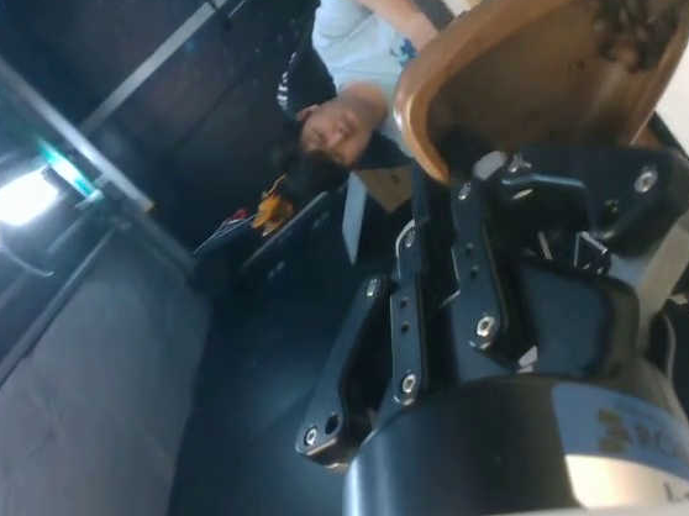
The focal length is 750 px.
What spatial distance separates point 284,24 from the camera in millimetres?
4796

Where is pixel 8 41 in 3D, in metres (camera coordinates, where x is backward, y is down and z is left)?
(-4.642, -1.303, 2.022)

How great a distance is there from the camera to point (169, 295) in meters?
4.712

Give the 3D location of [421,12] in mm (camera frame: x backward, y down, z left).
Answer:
(-1578, -511, -161)

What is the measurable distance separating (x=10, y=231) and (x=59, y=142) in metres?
1.105

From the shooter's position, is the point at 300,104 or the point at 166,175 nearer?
the point at 300,104

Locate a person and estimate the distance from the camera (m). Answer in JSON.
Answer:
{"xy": [356, 75], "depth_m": 1.926}

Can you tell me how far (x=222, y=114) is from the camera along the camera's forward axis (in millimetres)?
5068

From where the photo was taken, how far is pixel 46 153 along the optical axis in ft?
15.072

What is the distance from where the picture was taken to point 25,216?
398.2 centimetres

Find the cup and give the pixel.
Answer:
[510,87]

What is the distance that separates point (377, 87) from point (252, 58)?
3.175 m

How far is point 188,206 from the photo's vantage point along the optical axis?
530.4 centimetres

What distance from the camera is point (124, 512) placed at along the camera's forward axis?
280.2 cm

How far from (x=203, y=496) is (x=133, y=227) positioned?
7.902ft

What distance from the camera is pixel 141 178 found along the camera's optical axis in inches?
204.70

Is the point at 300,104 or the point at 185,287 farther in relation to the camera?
the point at 185,287

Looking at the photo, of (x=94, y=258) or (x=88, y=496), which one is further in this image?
(x=94, y=258)

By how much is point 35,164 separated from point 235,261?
1555mm
